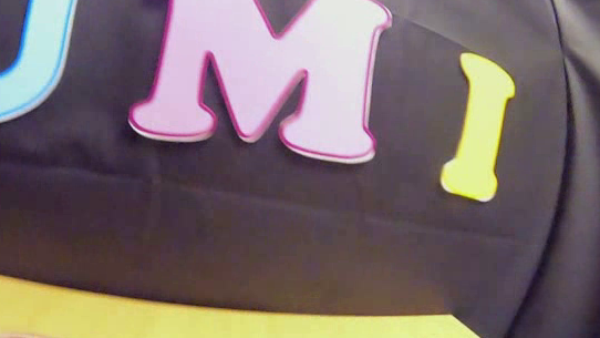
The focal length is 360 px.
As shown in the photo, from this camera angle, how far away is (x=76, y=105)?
41.8 cm

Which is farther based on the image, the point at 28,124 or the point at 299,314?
the point at 299,314

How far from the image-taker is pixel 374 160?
0.562 metres

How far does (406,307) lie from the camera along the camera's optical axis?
0.657m

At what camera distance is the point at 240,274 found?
558 millimetres

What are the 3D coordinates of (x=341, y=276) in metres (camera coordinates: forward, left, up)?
(0.601, -0.080, -0.211)

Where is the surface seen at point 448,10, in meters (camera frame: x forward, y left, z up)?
(0.566, -0.297, 0.342)

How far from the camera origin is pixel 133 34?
0.428 meters

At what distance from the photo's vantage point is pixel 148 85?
0.444 m

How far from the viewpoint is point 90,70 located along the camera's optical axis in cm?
41.6

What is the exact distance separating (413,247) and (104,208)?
0.537 metres

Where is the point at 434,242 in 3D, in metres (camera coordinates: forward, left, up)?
(0.631, -0.262, -0.144)

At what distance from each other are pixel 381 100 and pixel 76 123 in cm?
45.6

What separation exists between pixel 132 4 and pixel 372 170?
1.506 feet

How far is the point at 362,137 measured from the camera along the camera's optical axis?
548 mm

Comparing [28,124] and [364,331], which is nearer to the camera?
[28,124]

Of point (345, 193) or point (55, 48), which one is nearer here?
point (55, 48)

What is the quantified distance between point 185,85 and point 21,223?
1.223 feet

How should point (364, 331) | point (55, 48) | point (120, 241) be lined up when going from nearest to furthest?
point (55, 48) < point (120, 241) < point (364, 331)

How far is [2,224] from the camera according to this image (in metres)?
0.434

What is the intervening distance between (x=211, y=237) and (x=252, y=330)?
19.3 centimetres

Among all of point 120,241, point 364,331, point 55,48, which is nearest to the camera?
point 55,48
